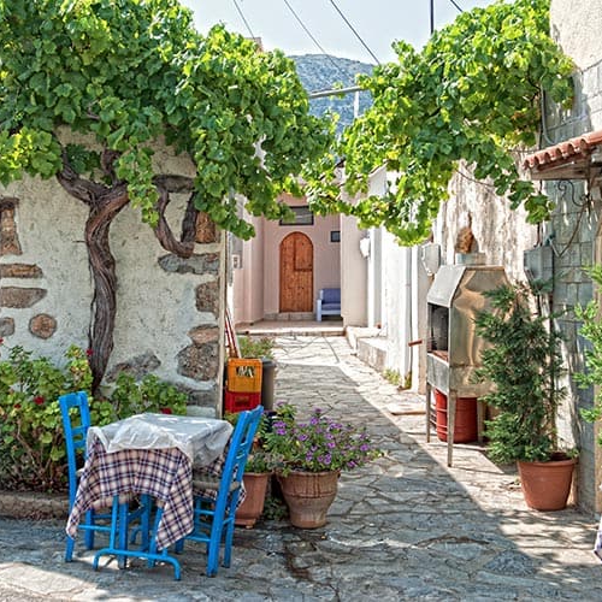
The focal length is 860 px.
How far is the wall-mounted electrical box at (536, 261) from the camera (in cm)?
635.2
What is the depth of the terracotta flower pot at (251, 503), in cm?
527.7
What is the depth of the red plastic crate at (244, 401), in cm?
672.7
